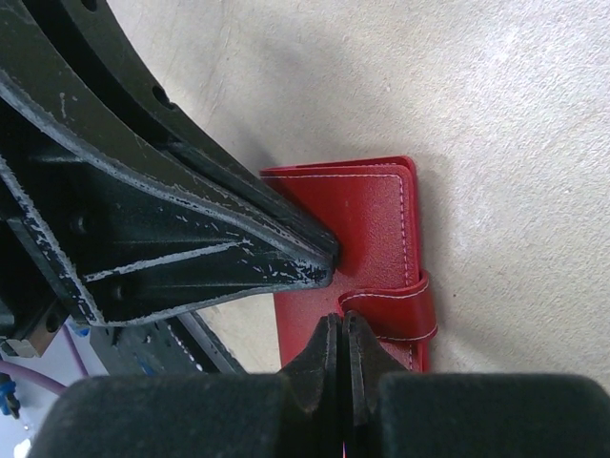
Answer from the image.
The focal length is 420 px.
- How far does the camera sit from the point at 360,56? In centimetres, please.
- ~15 centimeters
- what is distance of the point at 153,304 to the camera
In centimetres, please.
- ~15 centimeters
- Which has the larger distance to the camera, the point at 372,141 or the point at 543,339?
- The point at 372,141
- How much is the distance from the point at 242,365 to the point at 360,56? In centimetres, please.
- ~19 centimeters
